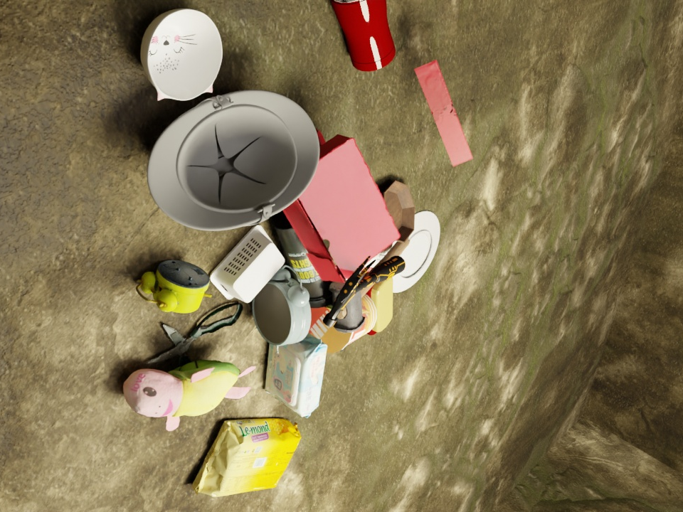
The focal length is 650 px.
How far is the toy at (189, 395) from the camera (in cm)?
110.9
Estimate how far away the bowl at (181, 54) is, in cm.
85.3
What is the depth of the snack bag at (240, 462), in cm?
136.6
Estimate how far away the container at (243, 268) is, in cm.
112.8
